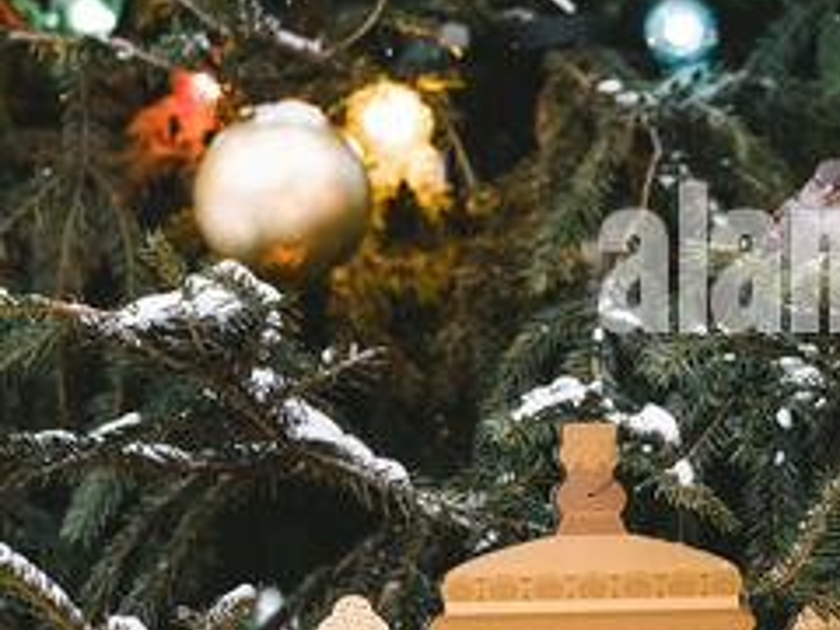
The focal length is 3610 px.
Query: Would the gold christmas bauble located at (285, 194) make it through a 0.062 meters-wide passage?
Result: nope
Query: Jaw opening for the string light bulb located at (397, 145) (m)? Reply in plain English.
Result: The string light bulb located at (397, 145): about 0.05 meters.
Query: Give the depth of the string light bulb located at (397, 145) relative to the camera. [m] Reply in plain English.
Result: It's 2.28 meters away.
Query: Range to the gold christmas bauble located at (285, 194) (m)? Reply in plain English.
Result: The depth is 2.08 meters.
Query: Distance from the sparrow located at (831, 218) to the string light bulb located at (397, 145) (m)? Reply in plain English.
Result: Roughly 0.38 meters in a straight line.
